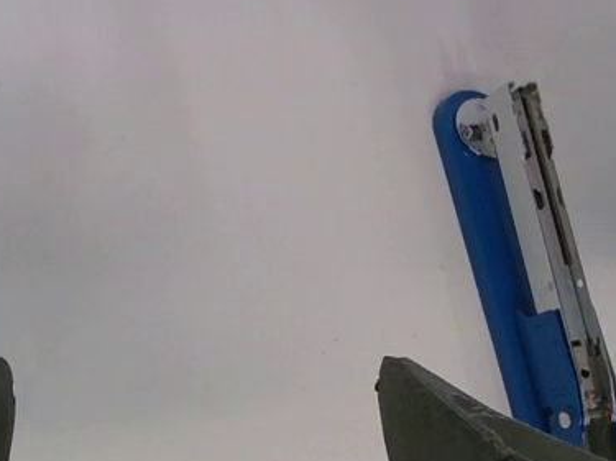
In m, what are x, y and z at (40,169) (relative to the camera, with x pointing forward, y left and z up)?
(0.248, 0.097, 0.022)

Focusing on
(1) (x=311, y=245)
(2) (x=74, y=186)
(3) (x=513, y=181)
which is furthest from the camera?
(3) (x=513, y=181)

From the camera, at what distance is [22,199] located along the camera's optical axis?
0.791ft

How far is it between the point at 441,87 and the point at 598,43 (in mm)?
105

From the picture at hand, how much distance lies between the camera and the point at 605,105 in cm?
37.5

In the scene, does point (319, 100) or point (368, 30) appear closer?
point (319, 100)

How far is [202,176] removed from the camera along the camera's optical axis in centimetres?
27.3

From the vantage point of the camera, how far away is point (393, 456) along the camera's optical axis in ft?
0.459

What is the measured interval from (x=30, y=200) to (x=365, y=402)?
0.143 meters

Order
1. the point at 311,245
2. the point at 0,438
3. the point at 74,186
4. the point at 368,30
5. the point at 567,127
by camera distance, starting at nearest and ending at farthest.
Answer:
the point at 0,438
the point at 74,186
the point at 311,245
the point at 368,30
the point at 567,127

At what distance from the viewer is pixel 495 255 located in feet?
1.000

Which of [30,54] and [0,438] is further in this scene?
[30,54]

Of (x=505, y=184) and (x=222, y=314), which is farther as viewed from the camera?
(x=505, y=184)

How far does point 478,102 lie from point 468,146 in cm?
2.2

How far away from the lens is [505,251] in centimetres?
30.5

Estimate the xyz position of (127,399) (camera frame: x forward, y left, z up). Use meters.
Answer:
(0.231, 0.061, -0.057)

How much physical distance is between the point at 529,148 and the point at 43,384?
8.12 inches

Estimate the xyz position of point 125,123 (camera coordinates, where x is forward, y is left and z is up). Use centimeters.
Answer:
(26.8, 7.0, 4.1)

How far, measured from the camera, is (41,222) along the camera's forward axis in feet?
0.791

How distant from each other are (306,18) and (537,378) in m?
0.178

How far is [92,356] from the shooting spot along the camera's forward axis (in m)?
0.231

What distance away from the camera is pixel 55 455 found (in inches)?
8.46
